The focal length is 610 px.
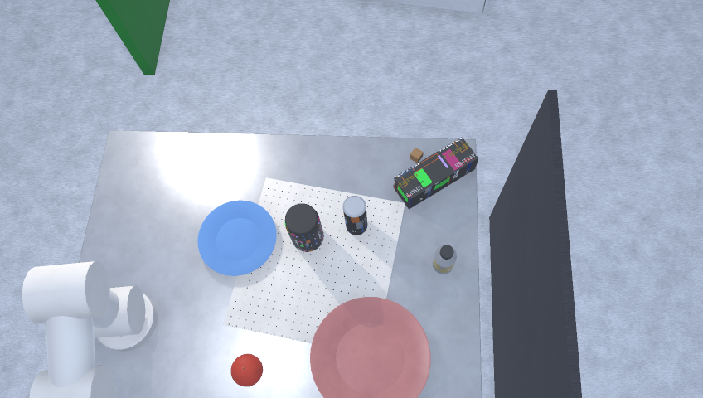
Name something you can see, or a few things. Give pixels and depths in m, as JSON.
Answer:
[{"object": "box", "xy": [435, 172], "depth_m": 1.466}, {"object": "plate", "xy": [237, 238], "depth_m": 1.493}, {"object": "jar", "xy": [304, 227], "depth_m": 1.357}]

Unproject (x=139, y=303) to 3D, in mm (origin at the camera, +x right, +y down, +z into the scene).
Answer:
(-474, 235, 1362)

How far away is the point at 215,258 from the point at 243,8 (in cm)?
139.8

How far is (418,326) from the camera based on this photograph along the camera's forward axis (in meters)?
1.374

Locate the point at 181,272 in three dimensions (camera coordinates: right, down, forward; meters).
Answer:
(-0.410, 0.178, 1.474)

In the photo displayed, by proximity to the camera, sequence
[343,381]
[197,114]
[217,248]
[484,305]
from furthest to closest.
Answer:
[197,114]
[484,305]
[217,248]
[343,381]

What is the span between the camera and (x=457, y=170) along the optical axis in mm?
1465

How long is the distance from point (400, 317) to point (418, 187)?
0.307m

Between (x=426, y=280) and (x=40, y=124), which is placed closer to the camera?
(x=426, y=280)

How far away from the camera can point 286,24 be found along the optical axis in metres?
2.469

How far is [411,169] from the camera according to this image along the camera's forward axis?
1.472 meters

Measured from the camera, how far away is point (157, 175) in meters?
1.575

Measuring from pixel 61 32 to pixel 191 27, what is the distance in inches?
21.26

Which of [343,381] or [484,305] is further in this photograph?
[484,305]

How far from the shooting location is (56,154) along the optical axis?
2.298 m

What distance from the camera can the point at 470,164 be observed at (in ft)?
4.859

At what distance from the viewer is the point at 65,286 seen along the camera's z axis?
43.72 inches

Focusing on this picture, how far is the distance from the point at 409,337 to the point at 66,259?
136.8 centimetres
